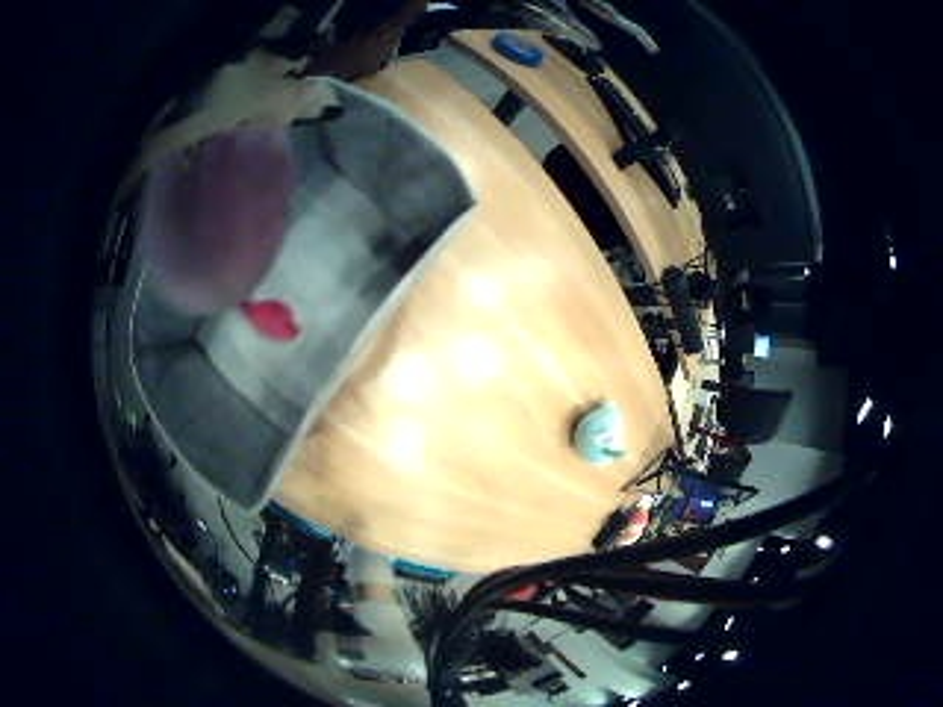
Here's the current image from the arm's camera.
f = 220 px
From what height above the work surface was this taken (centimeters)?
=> 30.3 cm.
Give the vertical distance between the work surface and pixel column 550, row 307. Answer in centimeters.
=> 0.0 cm.
